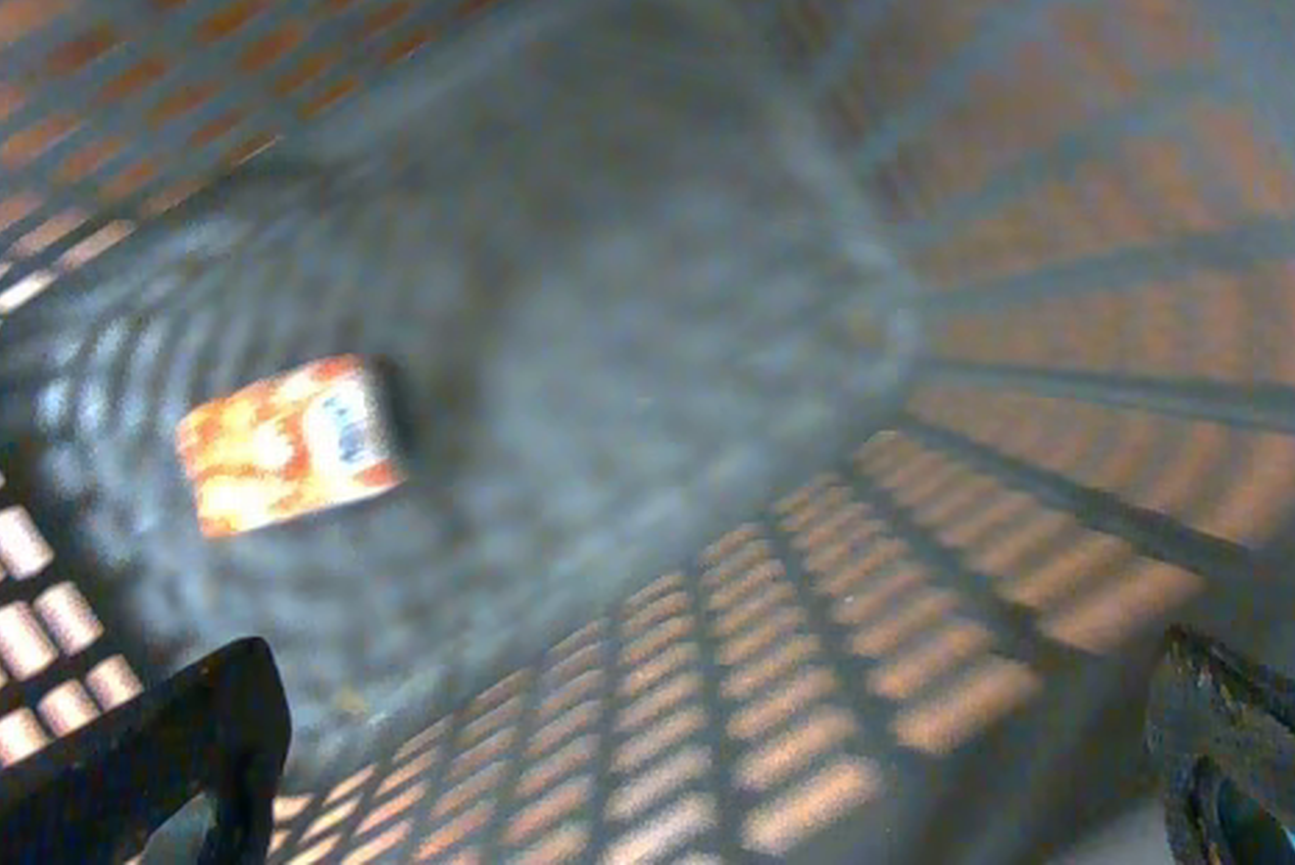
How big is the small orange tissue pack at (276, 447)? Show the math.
Real span ≈ 8.0 cm
Opposite edges: (187, 474), (382, 417)
Span in the image = √((382 − 187)² + (474 − 417)²) = 203 px
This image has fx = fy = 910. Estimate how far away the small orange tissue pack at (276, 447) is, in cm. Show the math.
Distance = focal length × real span / span in the image = 910 × 8.0 / 203 = 35.9 cm
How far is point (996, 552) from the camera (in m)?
0.23
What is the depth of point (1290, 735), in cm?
7.3
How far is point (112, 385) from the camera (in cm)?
37.1
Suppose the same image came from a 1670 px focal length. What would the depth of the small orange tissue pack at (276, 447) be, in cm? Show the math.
Distance = focal length × real span / span in the image = 1670 × 8.0 / 203 = 65.8 cm
